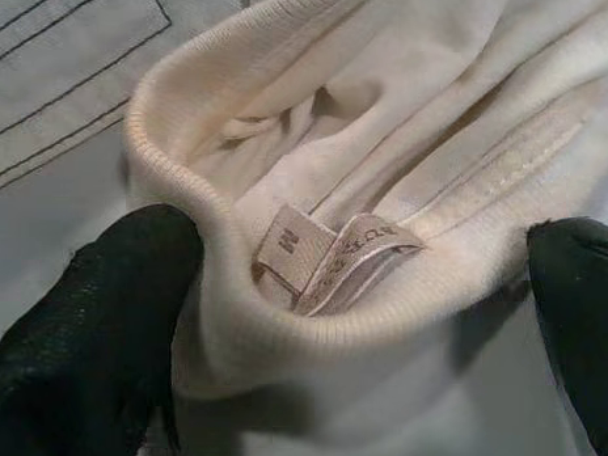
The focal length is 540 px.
far object the spot at pixel 582,287 vs the spot at pixel 574,32	The spot at pixel 574,32.
the cream shirt near 419,144 ↔ the spot at pixel 384,425 distance	5.3 cm.
measured depth of the cream shirt near 419,144	10.4 cm.
range to the spot at pixel 219,237	8.8 cm.
depth of the spot at pixel 201,312	9.0 cm.
the spot at pixel 435,101 camera distance	9.9 cm.
